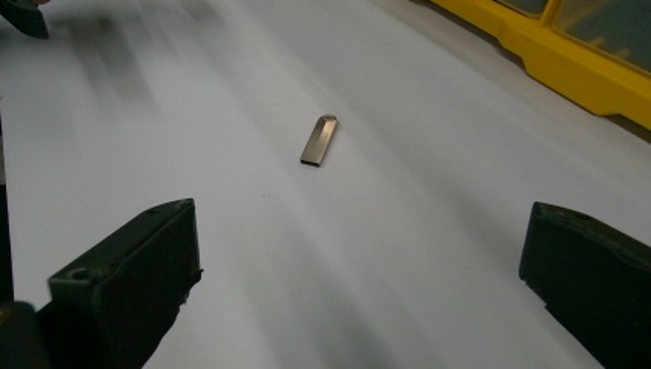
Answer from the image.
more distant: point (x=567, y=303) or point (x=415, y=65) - point (x=415, y=65)
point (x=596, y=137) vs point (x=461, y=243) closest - point (x=461, y=243)
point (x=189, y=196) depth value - 19.3 cm
